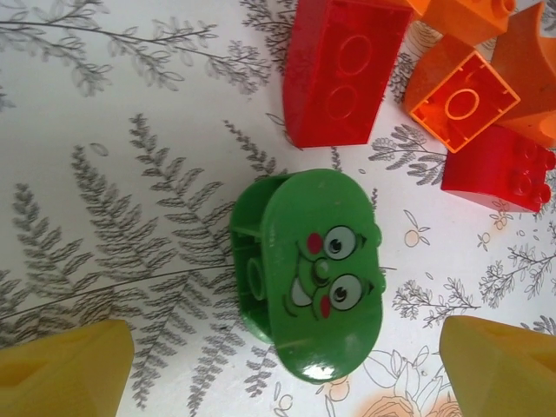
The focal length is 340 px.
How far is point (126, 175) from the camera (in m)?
0.105
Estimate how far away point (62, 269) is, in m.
0.098
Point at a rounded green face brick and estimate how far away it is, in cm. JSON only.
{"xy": [321, 277], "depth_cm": 9.8}
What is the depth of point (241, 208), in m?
0.116
